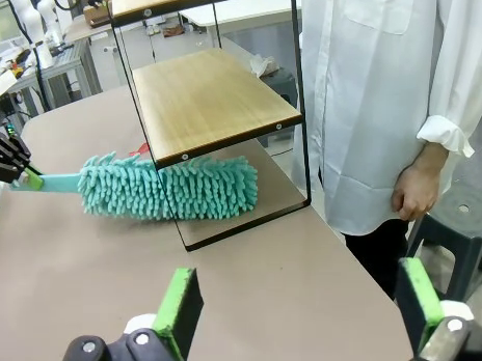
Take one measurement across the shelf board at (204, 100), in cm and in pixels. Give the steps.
Real span ≈ 19.9 cm
Edge pixels: (142, 120), (262, 82)
Span in pixels = sqrt((262 - 142)^2 + (120 - 82)^2) = 126 px
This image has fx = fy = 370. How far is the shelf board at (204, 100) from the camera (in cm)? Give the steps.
Distance from the camera = focal length * real span / span in pixels = 370 * 19.9 / 126 = 58.4 cm
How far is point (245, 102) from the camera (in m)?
0.541
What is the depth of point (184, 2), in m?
0.359
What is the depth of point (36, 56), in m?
1.930
